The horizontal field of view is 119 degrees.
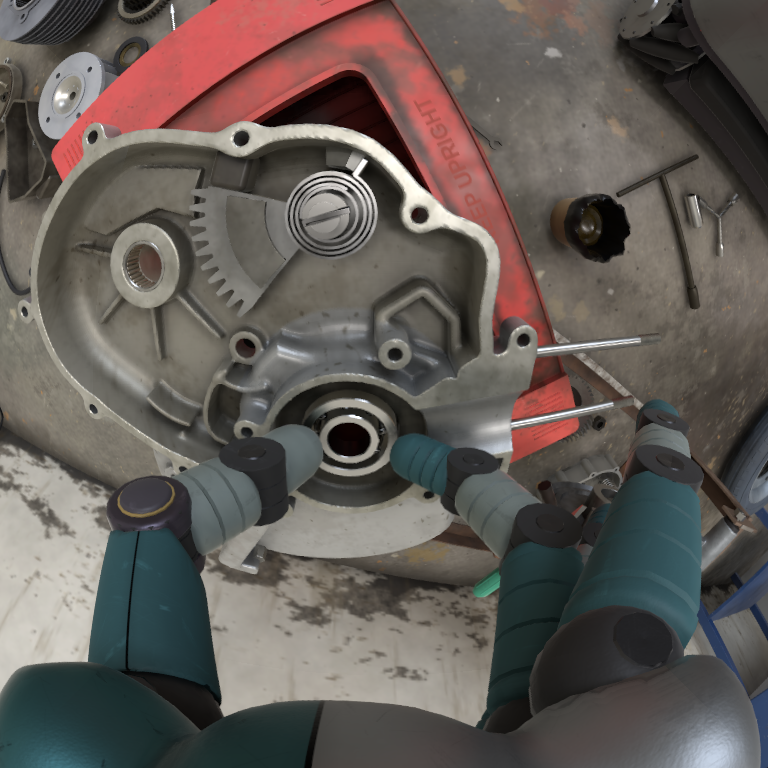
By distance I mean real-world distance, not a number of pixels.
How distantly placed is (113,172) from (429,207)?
0.175 meters

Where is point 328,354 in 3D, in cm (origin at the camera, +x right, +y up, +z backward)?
(-3.0, 1.6, -19.8)

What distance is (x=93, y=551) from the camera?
45.8 centimetres

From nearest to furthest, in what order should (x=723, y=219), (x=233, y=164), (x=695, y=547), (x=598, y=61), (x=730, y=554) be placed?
(x=695, y=547) → (x=233, y=164) → (x=598, y=61) → (x=723, y=219) → (x=730, y=554)

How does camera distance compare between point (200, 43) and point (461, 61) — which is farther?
point (461, 61)

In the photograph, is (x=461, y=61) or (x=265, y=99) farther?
(x=461, y=61)

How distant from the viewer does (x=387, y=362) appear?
17.8cm

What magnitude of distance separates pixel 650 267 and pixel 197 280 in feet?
1.818

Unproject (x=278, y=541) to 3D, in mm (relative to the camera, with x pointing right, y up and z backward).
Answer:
(-93, -139, -298)

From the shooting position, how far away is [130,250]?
0.162m

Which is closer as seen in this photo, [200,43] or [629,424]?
[200,43]

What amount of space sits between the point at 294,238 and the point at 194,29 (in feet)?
0.611

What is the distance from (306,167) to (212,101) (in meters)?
0.104

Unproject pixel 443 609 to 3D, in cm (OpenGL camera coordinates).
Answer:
(12.6, -47.7, -67.8)

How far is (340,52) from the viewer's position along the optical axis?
0.539ft

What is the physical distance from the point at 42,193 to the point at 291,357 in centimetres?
48.9

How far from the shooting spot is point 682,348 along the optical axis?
19.06 inches

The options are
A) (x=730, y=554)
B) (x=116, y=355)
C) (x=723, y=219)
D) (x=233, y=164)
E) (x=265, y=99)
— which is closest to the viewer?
(x=233, y=164)

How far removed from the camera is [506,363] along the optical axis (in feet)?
0.591

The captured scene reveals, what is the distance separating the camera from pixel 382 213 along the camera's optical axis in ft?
0.579

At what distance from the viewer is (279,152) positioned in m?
0.150

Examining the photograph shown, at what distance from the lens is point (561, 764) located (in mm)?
24

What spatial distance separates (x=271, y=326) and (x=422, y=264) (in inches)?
3.59
